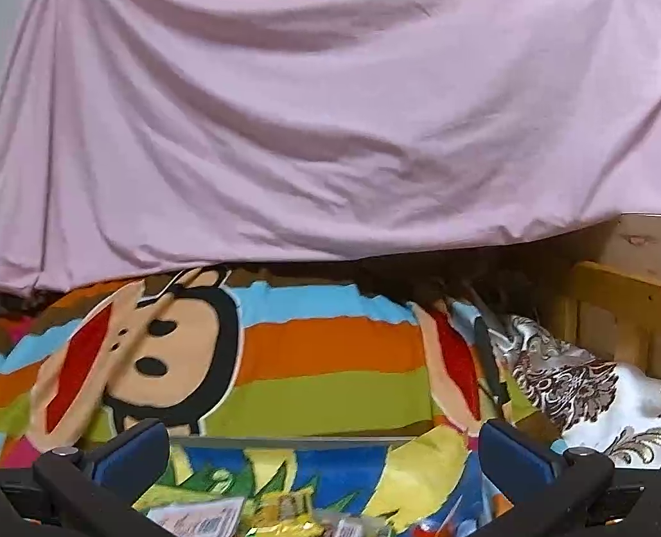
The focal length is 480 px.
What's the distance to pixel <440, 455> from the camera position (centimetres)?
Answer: approximately 42.1 centimetres
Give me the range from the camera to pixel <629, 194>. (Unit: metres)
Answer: approximately 0.544 metres
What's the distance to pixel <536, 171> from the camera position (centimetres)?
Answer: approximately 60.8 centimetres
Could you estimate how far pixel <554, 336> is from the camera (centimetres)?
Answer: approximately 69.7 centimetres
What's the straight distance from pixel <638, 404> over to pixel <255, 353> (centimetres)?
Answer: approximately 43.6 centimetres
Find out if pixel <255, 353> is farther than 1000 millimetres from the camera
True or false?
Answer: false
